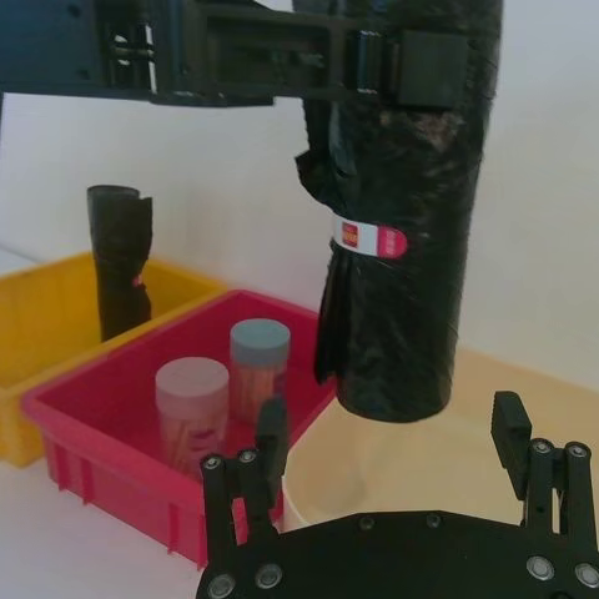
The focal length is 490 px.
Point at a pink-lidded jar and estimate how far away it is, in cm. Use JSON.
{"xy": [190, 383], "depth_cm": 34.1}
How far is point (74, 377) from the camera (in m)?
0.347
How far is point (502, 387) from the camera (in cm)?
45.1
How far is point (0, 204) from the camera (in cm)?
66.8
